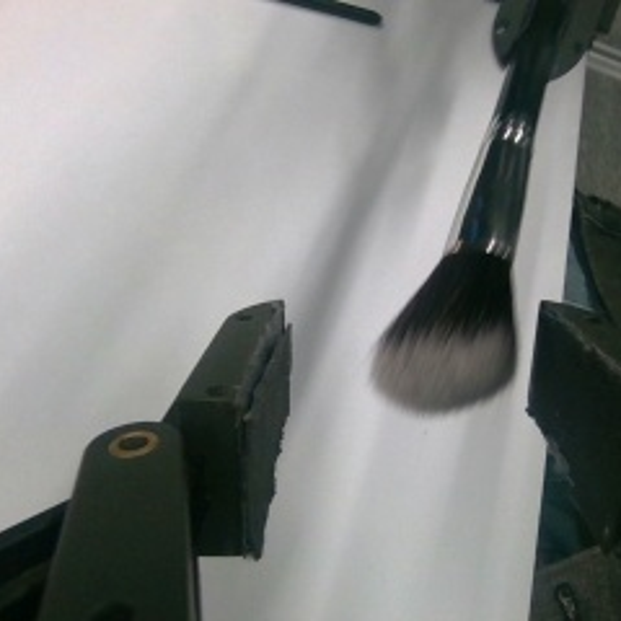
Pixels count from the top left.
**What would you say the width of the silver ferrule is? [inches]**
0.5 inches

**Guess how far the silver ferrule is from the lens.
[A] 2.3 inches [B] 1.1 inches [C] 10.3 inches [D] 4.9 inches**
[D]

